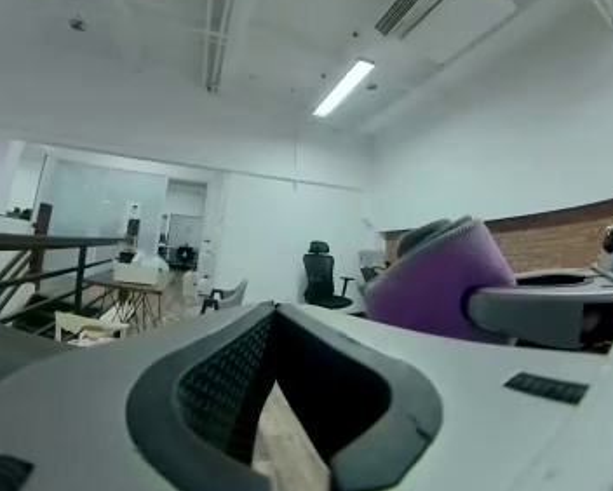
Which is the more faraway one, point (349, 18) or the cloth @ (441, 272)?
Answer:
point (349, 18)
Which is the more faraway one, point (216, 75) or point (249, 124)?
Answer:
point (249, 124)
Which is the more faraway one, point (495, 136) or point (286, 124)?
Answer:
point (286, 124)
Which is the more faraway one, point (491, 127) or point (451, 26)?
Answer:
point (491, 127)
